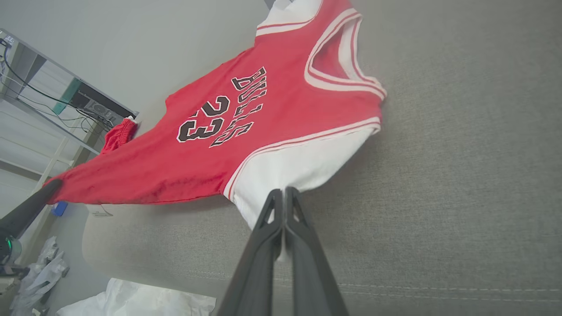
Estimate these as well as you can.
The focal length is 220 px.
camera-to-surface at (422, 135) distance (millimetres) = 170
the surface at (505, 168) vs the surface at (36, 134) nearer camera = surface at (505, 168)
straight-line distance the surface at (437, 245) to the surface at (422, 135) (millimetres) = 82
